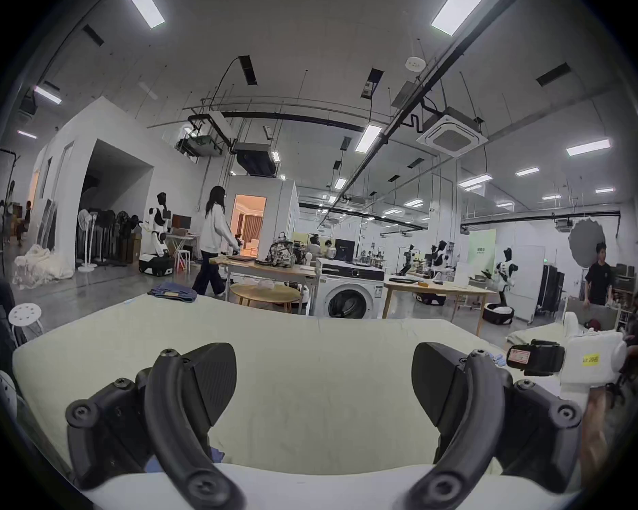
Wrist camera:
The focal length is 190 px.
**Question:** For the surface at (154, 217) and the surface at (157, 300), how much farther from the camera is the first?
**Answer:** Approximately 1.92 m

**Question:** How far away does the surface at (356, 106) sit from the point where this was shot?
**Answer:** Approximately 4.56 m

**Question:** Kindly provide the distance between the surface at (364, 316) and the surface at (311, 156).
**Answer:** Approximately 8.56 m

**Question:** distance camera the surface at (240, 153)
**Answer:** Approximately 4.81 m

